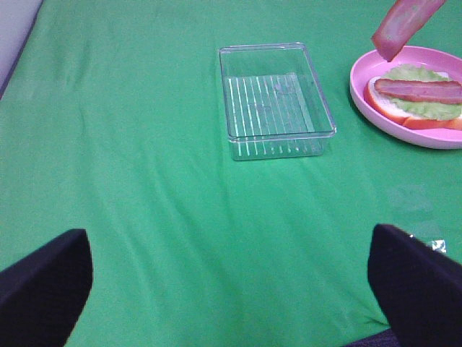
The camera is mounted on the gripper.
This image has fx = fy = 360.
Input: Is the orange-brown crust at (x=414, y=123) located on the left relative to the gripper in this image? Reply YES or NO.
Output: NO.
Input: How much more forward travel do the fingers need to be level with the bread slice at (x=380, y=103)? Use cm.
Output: 38.8 centimeters.
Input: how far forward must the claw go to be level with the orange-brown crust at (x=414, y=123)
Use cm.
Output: 36.2 centimeters.
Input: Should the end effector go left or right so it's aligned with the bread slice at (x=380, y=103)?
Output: Right.
